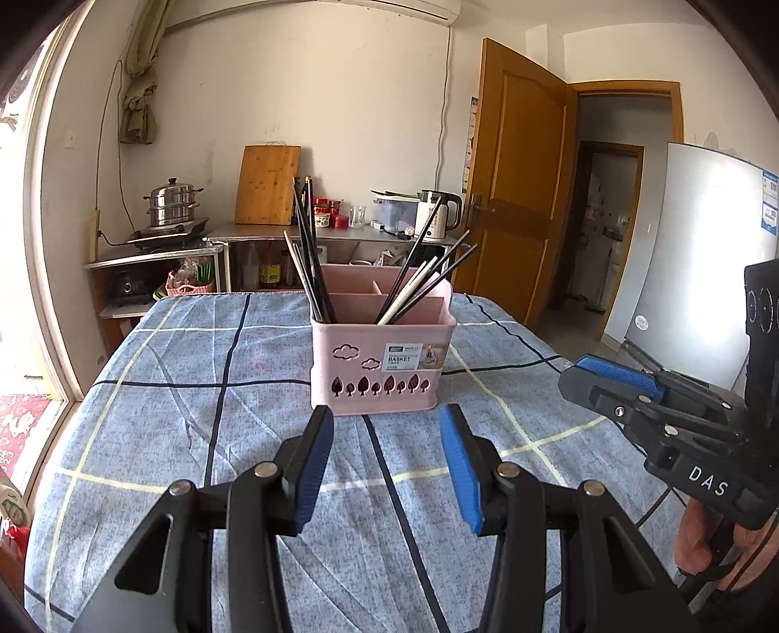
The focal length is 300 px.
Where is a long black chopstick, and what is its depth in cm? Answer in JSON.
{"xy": [420, 295], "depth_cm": 26.6}
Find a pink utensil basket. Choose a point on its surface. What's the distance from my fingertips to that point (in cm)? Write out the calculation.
Where the fingertips would meet: pixel (384, 413), depth ≈ 13.1 cm
Pink utensil basket: pixel (369, 368), depth ≈ 30.5 cm
Ahead = object depth − fingertip depth = 30.5 − 13.1 = 17.4 cm
Right of the fingertips ≈ -1.6 cm
Down from the fingertips ≈ -0.1 cm
Straight-line distance = √(ahead² + right² + down²) = √(17.4² + (-1.6)² + (-0.1)²) = 17.5 cm
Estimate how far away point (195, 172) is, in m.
1.20
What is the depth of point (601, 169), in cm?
239.7
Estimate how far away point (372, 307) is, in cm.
32.0
